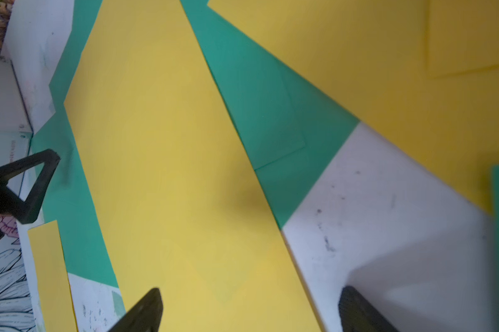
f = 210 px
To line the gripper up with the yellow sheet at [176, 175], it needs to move 5.7cm left.
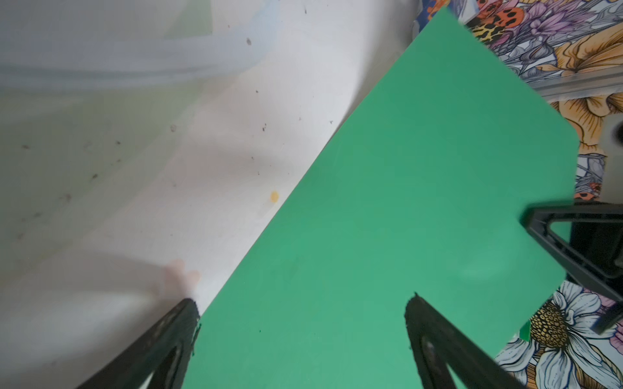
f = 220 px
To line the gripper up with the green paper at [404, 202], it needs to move 7.3cm right.
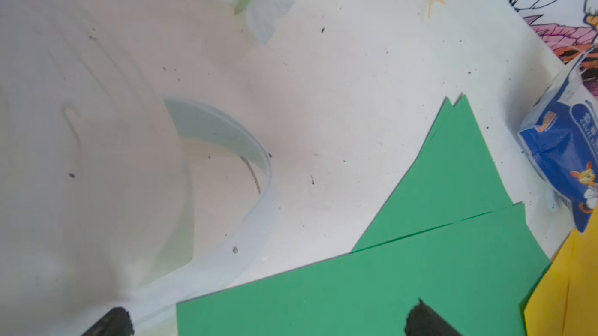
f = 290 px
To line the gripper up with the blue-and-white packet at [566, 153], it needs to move 24.6cm right.
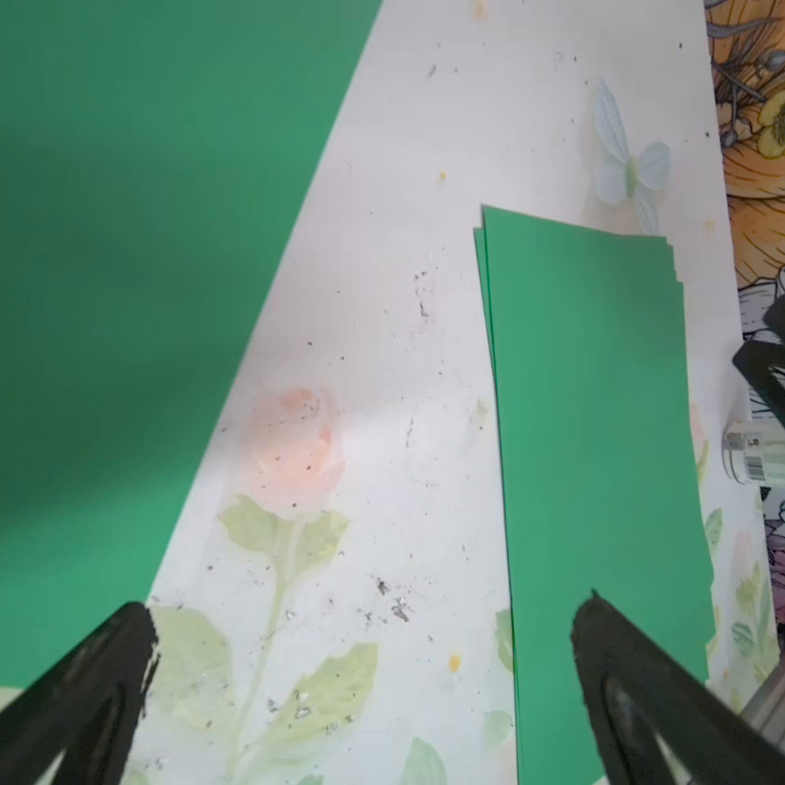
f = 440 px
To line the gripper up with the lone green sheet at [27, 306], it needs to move 10.4cm left.
